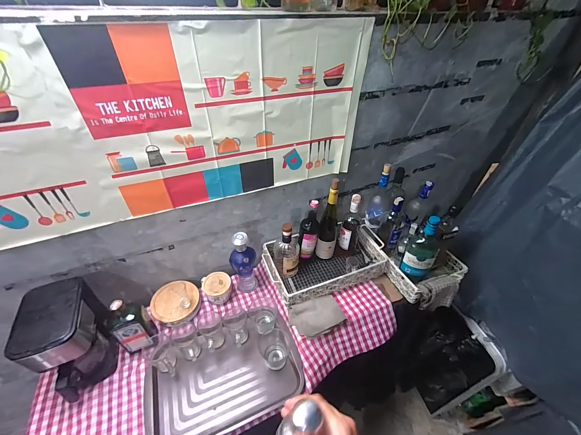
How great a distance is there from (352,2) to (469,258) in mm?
951

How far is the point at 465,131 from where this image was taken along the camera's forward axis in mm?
1070

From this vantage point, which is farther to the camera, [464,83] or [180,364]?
[464,83]

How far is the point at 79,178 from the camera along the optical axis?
62.4 centimetres

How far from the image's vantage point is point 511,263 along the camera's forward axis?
0.867 metres

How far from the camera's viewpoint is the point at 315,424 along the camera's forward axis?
30.7 cm

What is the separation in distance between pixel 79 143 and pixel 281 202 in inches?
22.14

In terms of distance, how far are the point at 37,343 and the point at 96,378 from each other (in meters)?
0.215

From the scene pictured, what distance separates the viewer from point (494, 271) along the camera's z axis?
923 millimetres

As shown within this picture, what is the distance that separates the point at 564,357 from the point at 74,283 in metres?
1.405

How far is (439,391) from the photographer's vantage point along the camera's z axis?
1074 mm

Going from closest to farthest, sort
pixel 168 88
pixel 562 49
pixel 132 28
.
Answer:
1. pixel 132 28
2. pixel 168 88
3. pixel 562 49

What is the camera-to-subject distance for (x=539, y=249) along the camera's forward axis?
2.566 ft

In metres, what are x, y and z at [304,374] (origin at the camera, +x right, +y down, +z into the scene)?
(0.041, 0.458, 0.758)

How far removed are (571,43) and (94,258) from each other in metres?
1.806

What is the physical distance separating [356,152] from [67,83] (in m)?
0.780

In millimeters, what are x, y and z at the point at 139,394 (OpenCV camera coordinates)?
(-421, 494, 726)

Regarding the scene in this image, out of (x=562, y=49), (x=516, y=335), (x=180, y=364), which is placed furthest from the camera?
(x=562, y=49)

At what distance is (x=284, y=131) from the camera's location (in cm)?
75.7

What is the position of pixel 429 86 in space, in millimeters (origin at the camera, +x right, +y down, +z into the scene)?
(460, -434, 865)

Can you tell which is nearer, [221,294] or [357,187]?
[221,294]

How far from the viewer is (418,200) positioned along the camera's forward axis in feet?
3.114

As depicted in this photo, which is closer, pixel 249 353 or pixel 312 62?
pixel 312 62
